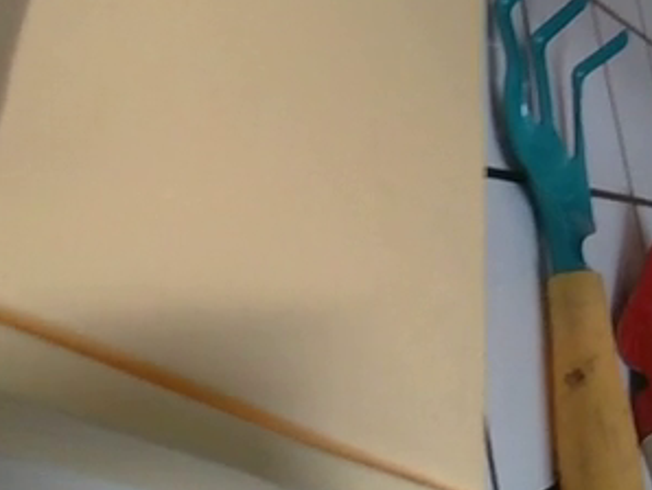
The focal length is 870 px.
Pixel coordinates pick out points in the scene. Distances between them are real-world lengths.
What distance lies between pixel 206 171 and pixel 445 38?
3.04 inches

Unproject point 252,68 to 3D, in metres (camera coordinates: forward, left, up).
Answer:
(0.115, 0.010, 0.024)

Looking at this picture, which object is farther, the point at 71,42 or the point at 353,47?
the point at 353,47

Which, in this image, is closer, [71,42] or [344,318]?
[71,42]

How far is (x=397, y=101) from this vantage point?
5.74 inches

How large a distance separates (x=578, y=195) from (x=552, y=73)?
5.9 centimetres

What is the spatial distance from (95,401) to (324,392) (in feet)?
0.121

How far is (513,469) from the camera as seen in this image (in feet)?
0.827

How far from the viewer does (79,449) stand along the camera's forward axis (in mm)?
105

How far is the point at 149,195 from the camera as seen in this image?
0.313 feet

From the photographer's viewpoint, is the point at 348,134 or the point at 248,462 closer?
the point at 248,462

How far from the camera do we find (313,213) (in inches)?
4.76

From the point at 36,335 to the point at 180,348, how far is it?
0.062ft

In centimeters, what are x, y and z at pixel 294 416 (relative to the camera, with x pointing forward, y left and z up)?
(10.9, 0.4, -2.1)

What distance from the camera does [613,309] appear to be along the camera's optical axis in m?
0.359

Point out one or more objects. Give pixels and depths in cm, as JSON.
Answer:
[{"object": "box", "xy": [184, 90], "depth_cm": 10.4}]

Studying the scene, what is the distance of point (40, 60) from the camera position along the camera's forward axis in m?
0.086

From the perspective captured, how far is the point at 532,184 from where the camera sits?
29.6 centimetres
